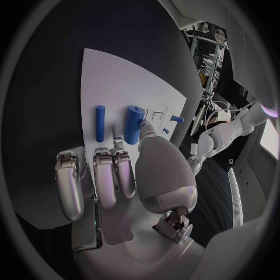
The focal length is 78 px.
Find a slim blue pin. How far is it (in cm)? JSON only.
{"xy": [100, 123], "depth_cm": 11.9}
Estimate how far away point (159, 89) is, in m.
0.18
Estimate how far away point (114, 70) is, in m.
0.10
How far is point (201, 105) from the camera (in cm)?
135.2
